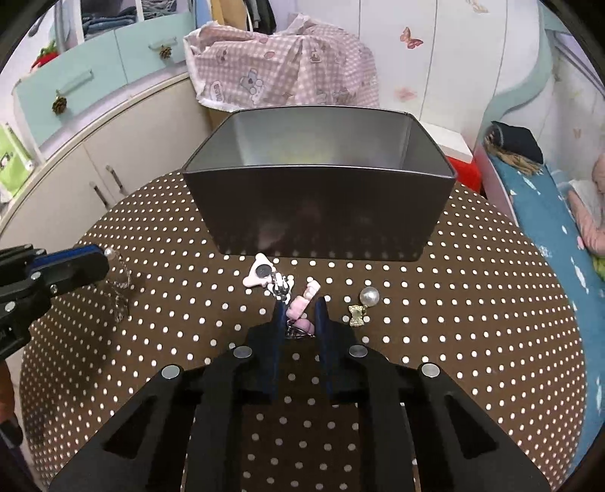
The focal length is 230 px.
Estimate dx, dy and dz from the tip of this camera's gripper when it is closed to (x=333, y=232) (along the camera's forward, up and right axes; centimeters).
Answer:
(0.3, 4.8, 1.9)

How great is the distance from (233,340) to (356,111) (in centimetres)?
18.1

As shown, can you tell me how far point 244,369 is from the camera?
70mm

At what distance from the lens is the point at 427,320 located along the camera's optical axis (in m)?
0.120

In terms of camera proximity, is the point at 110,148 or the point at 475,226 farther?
the point at 110,148

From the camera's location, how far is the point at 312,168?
0.100m

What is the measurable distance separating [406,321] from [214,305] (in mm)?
115

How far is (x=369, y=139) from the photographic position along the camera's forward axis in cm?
17.2

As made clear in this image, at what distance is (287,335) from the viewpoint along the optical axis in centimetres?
12.0

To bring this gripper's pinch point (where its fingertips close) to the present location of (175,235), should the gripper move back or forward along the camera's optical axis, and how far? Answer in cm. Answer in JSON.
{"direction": "forward", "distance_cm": 4.5}

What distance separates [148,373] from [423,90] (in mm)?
1504

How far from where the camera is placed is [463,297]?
12.5cm

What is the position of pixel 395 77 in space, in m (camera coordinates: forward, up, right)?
(0.943, 0.968, 0.540)

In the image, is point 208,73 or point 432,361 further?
point 208,73

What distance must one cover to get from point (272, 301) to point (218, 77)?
2.695 feet

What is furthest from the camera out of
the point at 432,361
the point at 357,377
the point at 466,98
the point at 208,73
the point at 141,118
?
the point at 466,98

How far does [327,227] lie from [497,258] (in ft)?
0.487

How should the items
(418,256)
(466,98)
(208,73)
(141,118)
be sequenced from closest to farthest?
1. (418,256)
2. (141,118)
3. (208,73)
4. (466,98)

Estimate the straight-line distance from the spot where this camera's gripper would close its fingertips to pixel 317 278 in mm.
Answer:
27

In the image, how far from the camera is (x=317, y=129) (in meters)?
0.171

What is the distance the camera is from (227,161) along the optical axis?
15.6cm

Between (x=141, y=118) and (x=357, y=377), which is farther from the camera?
(x=141, y=118)

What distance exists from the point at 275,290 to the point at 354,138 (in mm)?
136

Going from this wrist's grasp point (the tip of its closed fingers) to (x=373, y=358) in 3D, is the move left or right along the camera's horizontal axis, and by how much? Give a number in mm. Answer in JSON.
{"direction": "right", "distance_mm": 25}

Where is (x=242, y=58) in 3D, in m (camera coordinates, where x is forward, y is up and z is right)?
(0.522, 0.597, -0.171)

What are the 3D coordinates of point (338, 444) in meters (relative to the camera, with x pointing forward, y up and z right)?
(0.084, -0.094, 0.019)

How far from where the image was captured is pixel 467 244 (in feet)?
0.495
